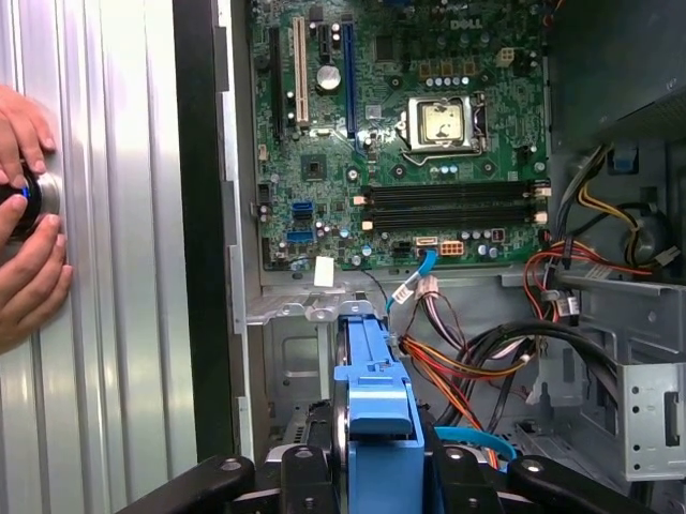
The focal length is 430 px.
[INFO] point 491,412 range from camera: 376mm
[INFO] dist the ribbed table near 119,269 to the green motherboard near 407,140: 280mm
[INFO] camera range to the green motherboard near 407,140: 356mm
